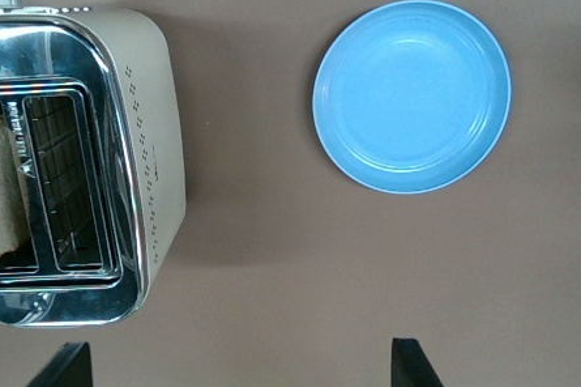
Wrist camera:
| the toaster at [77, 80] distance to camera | 347 mm |
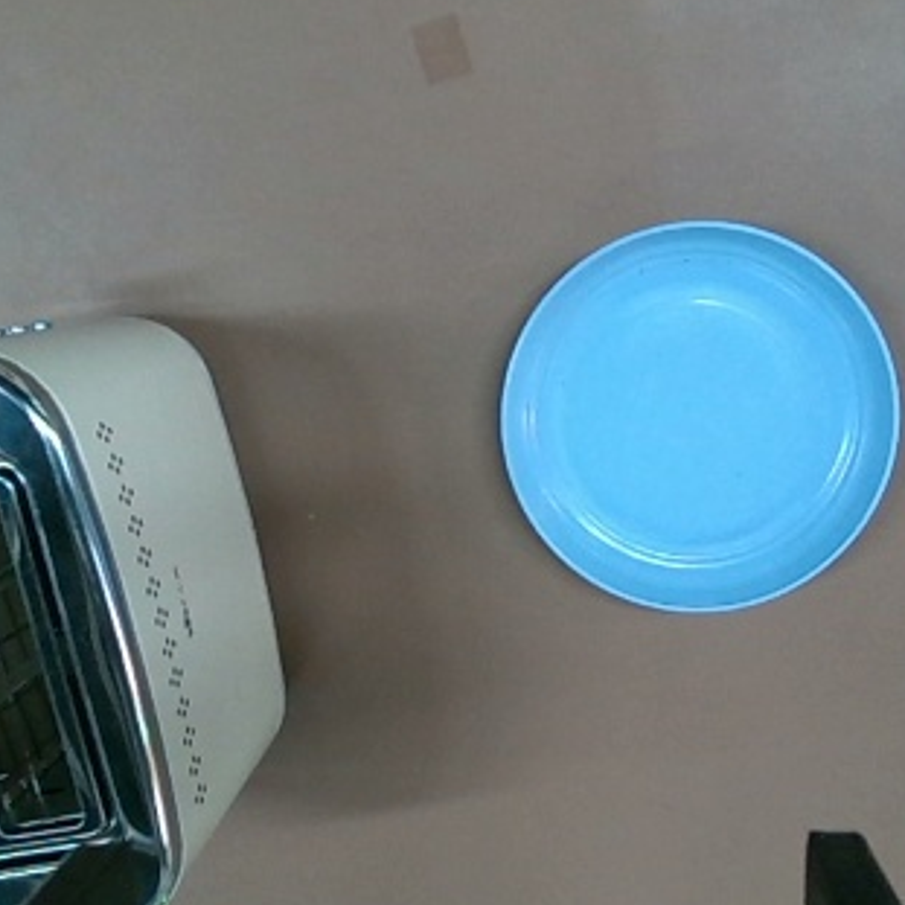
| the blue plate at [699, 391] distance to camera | 580 mm |
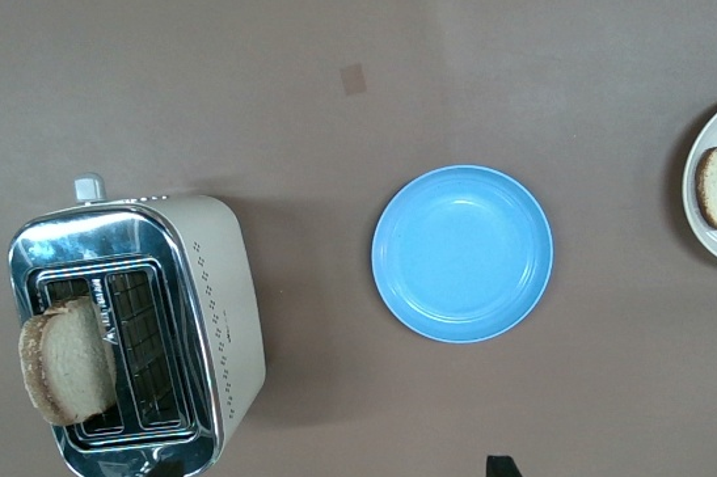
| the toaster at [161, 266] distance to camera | 410 mm |
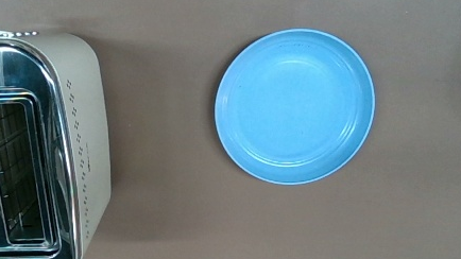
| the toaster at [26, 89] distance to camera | 351 mm |
